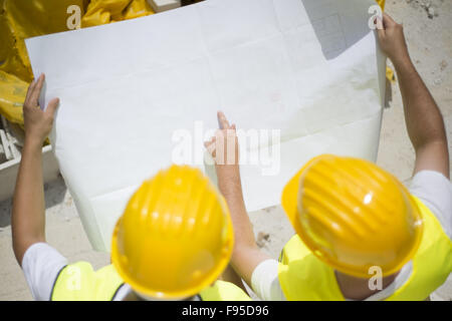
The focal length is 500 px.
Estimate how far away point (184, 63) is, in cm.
147.9
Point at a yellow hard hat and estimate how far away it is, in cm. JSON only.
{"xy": [354, 215], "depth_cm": 96.7}
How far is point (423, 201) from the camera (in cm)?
114.5
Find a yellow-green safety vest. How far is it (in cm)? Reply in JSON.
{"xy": [110, 283], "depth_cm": 112.1}
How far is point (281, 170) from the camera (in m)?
1.489
